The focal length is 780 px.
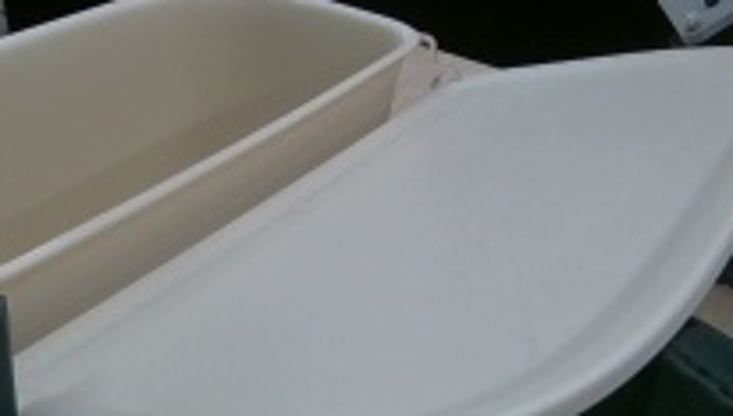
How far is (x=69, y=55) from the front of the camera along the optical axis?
7.88 inches

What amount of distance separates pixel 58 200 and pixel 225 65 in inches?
2.67

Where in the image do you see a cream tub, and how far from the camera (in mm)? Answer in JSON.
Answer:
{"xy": [90, 133], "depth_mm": 212}

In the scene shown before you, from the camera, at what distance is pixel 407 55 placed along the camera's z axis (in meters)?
0.214

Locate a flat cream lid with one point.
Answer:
(428, 254)

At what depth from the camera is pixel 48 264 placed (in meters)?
0.115

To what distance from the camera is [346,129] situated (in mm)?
196

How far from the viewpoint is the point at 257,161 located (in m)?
0.164

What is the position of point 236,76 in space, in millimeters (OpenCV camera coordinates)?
(-41, -41, 243)

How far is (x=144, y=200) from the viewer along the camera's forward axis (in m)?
0.134

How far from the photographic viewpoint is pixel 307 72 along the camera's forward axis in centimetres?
23.7

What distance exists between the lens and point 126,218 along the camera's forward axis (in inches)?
5.06

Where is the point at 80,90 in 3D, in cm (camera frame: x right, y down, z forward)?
(-7.8, -3.3, 20.6)

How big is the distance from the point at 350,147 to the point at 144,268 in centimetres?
7.1

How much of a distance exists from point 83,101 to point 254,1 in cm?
6.2
